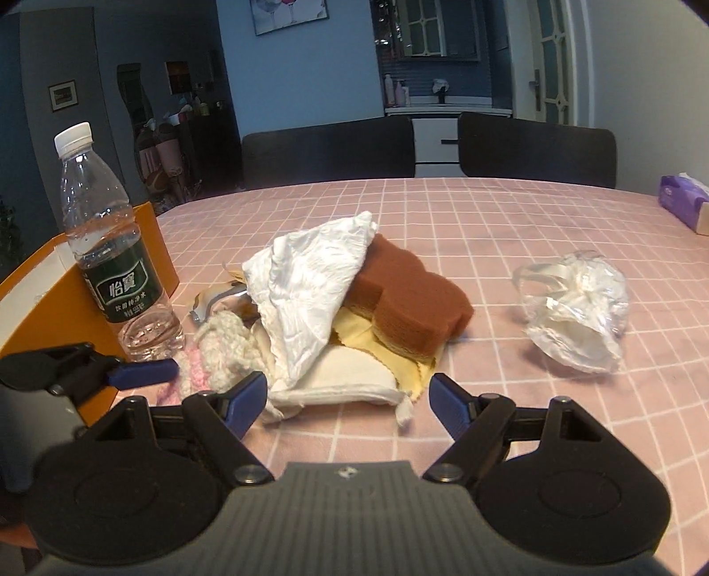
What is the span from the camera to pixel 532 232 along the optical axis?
0.403 meters

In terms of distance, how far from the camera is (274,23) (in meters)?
1.366

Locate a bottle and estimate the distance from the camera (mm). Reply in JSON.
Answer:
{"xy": [115, 247], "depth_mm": 209}

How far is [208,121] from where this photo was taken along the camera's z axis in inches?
105.70

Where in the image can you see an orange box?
[53, 310]

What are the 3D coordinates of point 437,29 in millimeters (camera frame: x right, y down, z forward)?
(600, -1915, 1732)

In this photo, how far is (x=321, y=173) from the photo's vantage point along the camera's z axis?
27.90 inches

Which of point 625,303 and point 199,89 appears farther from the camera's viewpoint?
point 199,89

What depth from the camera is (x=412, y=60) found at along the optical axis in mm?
1862

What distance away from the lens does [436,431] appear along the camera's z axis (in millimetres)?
197

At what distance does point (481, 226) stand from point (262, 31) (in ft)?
6.134

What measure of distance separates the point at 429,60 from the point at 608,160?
6.121 feet

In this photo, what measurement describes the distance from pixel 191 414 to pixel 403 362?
0.572 ft

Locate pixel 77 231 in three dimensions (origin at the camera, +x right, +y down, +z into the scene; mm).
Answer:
(-210, -51, 184)

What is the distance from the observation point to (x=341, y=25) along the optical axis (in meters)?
1.363

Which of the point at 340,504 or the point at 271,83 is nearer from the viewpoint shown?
the point at 340,504

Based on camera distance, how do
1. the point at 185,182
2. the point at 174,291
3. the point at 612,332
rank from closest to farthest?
the point at 612,332 → the point at 174,291 → the point at 185,182

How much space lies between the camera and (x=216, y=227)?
1.816 ft

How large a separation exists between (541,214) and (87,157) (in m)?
0.571
